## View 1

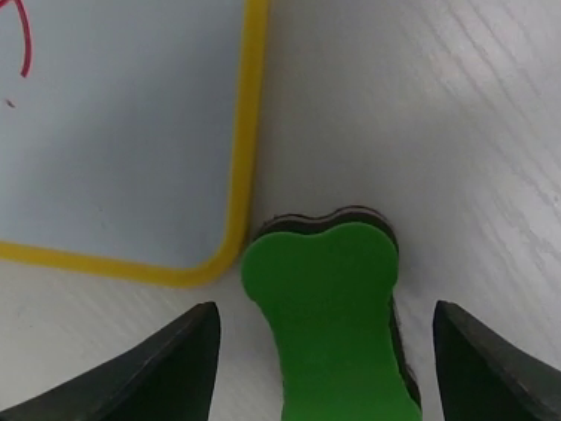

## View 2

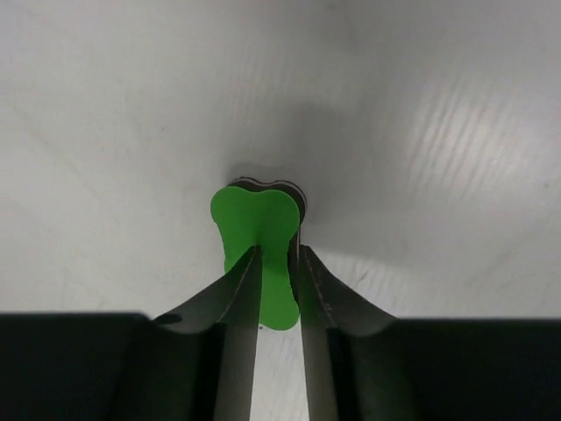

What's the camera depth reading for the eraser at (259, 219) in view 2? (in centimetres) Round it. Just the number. 16
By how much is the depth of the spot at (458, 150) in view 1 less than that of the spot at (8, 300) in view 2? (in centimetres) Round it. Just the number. 10
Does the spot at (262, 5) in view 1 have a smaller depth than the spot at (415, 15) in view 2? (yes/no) No.
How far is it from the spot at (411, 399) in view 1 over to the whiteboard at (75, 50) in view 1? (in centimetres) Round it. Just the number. 13
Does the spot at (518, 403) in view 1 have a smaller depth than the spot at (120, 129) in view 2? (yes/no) Yes.
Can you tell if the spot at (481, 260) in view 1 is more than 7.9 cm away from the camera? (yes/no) Yes.
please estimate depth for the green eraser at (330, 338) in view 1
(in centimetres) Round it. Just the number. 16
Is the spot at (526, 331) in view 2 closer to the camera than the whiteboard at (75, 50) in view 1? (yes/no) Yes.
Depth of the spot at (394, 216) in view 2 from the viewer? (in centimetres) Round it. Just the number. 15
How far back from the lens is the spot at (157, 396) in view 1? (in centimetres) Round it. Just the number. 10
